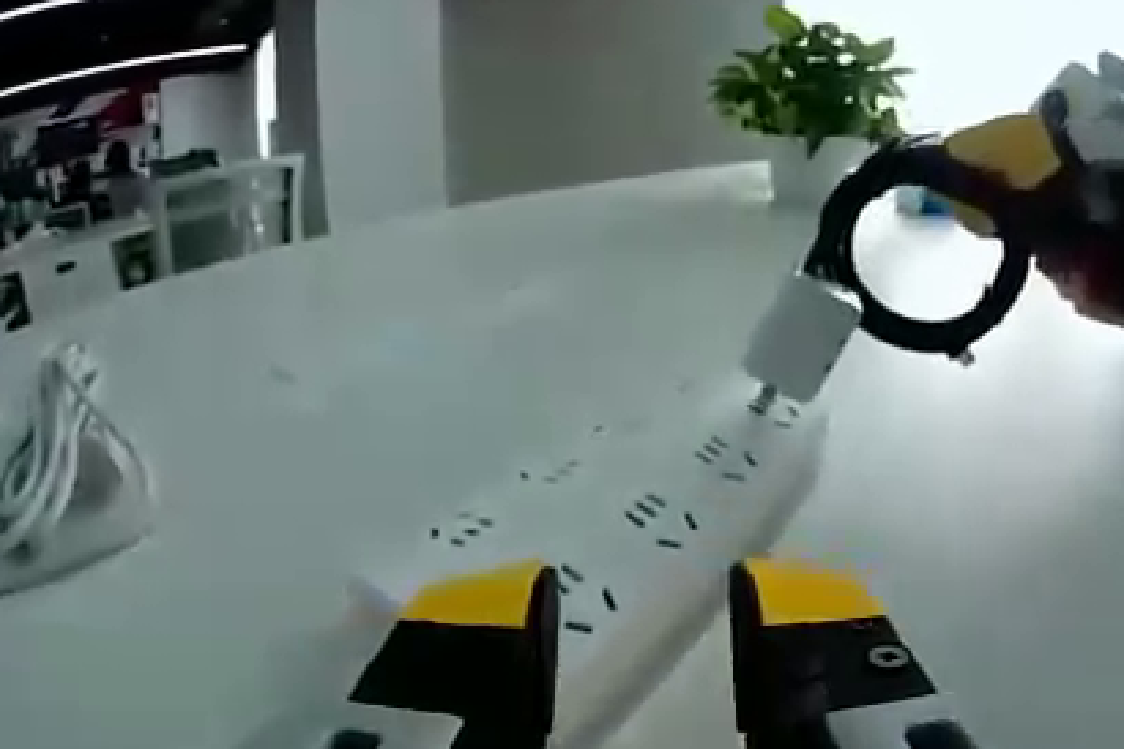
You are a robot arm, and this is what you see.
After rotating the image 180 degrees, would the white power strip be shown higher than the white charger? yes
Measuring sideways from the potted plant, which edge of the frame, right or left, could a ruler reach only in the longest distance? left
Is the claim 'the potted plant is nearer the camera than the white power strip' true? no
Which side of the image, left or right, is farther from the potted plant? left
